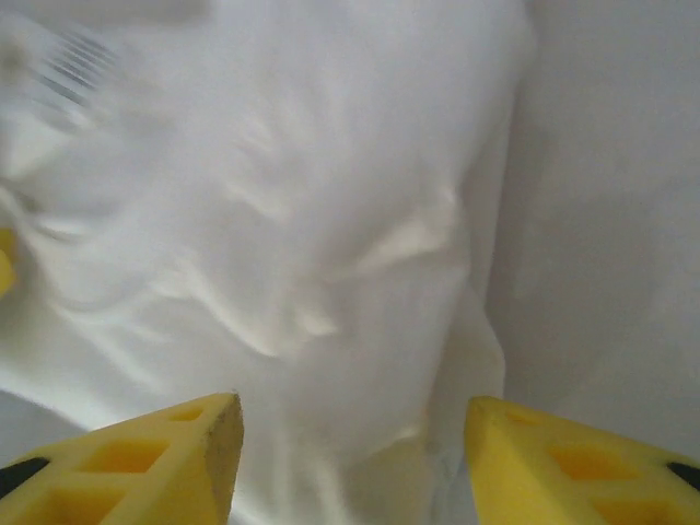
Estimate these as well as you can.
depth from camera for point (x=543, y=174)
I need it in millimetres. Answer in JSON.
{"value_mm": 114}
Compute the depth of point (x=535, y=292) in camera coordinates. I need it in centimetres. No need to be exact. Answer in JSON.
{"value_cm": 12}
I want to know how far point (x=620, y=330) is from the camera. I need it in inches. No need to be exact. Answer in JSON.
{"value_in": 4}
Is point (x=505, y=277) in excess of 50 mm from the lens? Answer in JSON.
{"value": true}
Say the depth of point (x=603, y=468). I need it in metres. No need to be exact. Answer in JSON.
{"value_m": 0.07}
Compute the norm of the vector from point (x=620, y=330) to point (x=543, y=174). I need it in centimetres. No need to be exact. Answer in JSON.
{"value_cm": 4}
